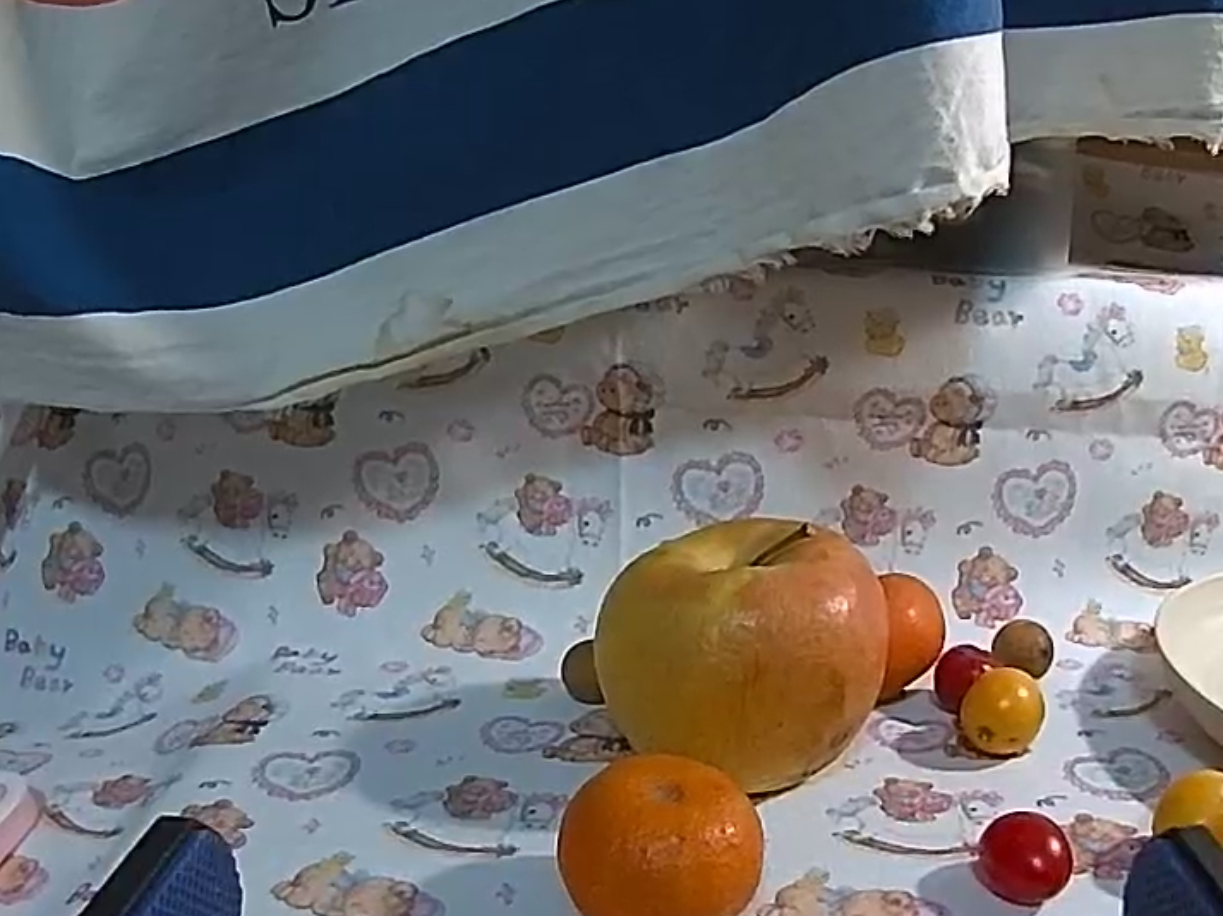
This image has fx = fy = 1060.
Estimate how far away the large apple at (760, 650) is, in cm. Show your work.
Physical span ≈ 8.2 cm
Opposite edges: (608, 592), (878, 695)
Span in pixels = √((878 − 608)² + (695 − 592)²) = 289 px
Depth = focal length × physical span ÷ span in pixels = 1060 × 8.2 ÷ 289 = 30.1 cm
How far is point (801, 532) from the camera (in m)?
0.303
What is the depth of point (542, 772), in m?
0.324
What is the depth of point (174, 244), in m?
0.336
